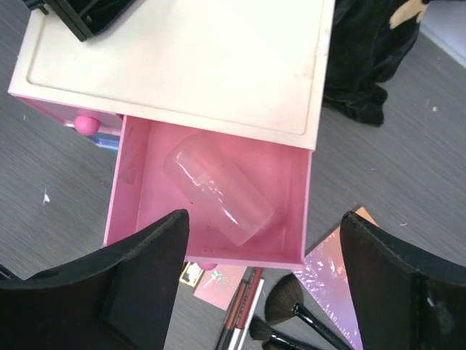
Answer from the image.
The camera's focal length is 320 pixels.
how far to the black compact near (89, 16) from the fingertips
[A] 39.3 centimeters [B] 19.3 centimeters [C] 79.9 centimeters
B
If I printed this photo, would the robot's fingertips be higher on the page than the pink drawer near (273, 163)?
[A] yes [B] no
B
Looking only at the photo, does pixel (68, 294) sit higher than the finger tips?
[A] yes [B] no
B
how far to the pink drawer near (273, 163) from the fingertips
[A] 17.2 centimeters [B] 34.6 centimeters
A
